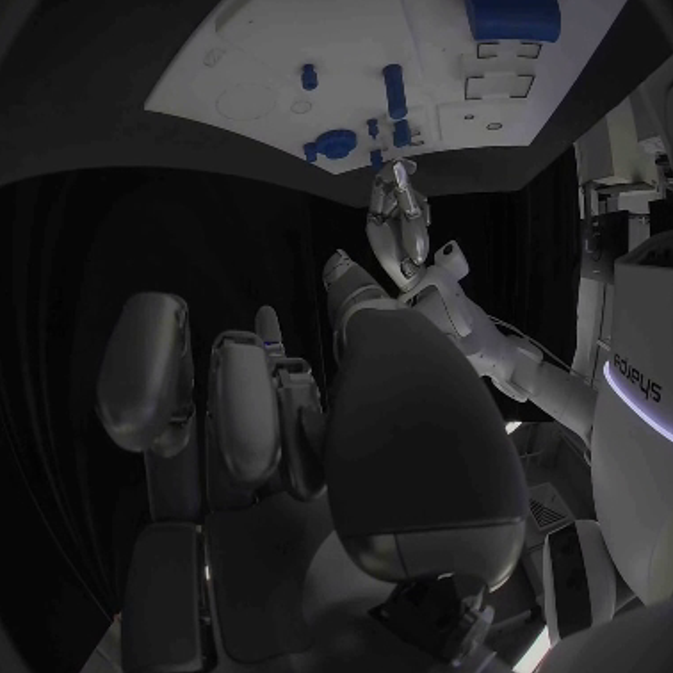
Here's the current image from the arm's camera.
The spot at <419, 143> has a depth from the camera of 32.5 cm.
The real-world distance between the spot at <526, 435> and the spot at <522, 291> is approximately 171.0 cm.
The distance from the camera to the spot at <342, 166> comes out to 43.2 cm.
